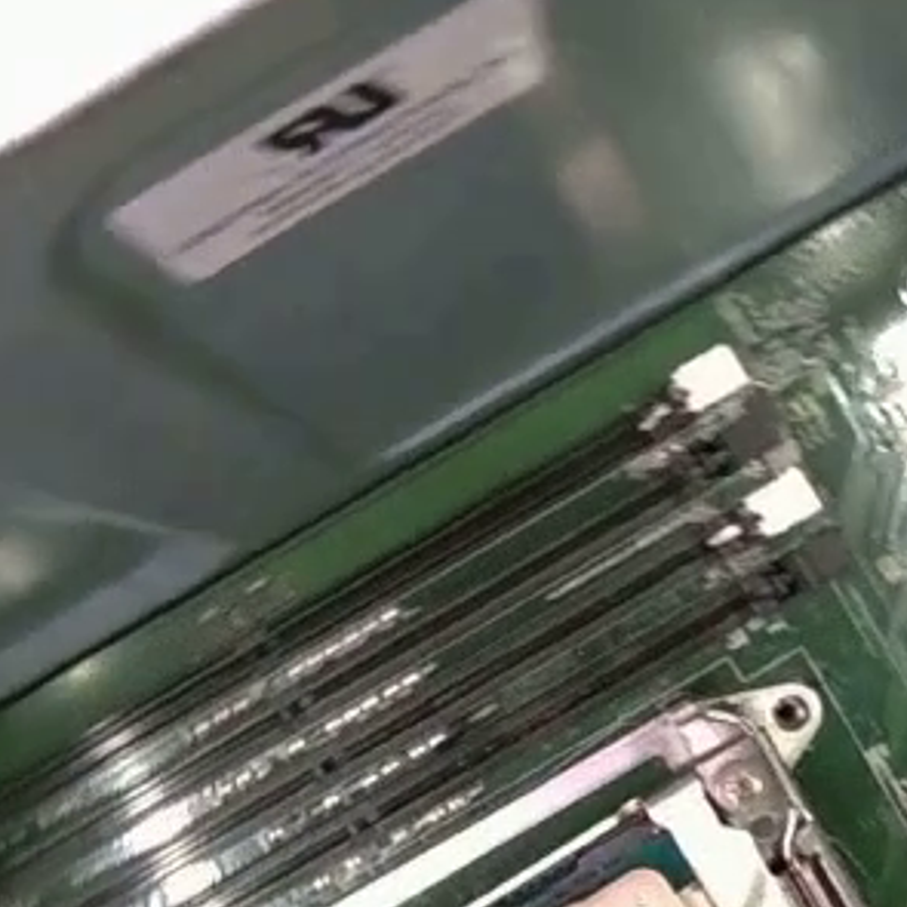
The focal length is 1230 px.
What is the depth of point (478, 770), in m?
0.188
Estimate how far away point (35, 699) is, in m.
0.190
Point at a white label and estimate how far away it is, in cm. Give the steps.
Location: (478, 59)
Edges: (144, 252), (539, 20)
Apparent span = sqrt((539 - 144)^2 + (252 - 20)^2) = 458 px
Actual span: about 3.0 cm
Distance = focal length * actual span / apparent span = 1230 * 3.0 / 458 = 8.1 cm
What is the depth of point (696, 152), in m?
0.127
